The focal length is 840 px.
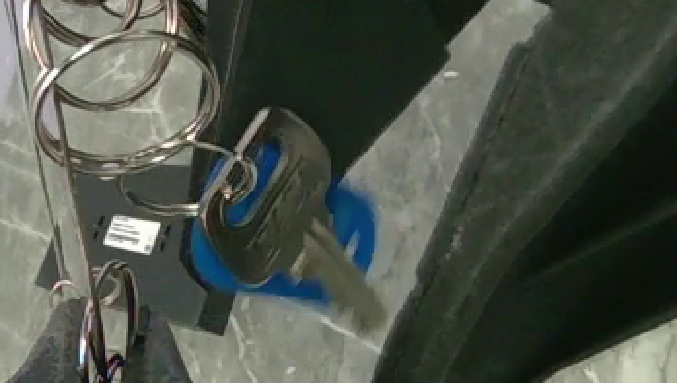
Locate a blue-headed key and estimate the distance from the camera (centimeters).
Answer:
(273,222), 14.2 centimeters

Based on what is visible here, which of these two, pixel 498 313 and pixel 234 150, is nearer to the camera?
pixel 498 313

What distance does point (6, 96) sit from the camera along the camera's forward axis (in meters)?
0.726

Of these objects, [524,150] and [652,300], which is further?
[652,300]

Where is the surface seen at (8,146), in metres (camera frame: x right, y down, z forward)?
(-0.285, -0.040, 0.693)

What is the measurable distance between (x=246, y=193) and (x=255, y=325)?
1.201ft

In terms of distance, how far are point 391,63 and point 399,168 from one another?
33.5 cm

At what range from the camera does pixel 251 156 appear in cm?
13.9

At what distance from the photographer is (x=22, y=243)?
0.632 metres

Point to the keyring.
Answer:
[104,8]

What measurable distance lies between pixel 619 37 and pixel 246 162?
0.063 metres

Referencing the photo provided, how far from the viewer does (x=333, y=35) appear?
0.142m

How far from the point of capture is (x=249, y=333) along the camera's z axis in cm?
49.3

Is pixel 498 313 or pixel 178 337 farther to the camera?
pixel 178 337

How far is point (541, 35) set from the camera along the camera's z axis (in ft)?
0.307

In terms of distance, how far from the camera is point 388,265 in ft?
1.538

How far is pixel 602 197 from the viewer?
0.349ft

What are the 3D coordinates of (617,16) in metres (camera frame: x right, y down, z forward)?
(0.025, -0.016, 0.087)

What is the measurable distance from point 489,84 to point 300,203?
0.353 metres
